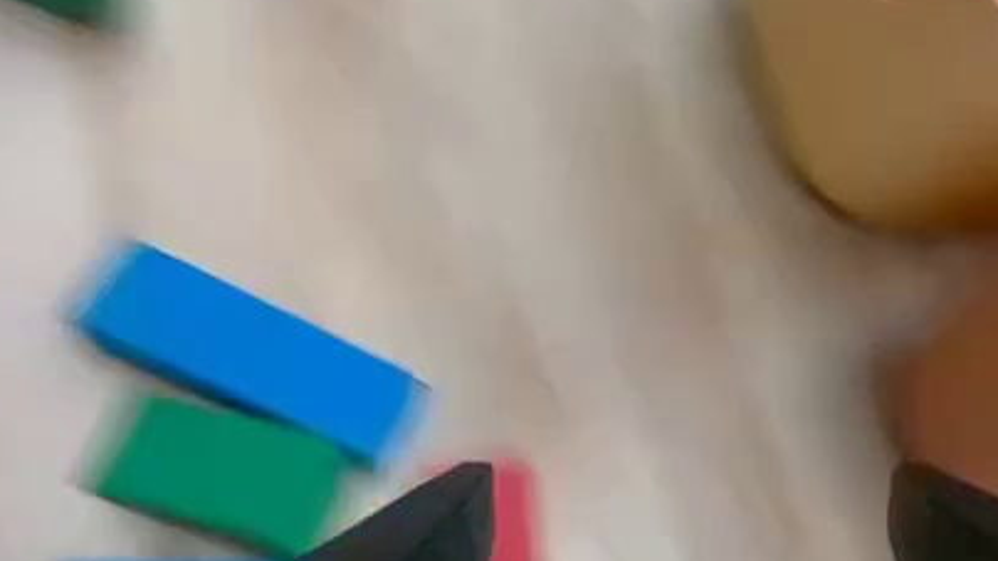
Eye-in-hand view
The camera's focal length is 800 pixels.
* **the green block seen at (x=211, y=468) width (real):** 1.2 in
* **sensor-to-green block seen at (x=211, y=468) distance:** 8.1 in
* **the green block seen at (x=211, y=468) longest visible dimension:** 2.2 in
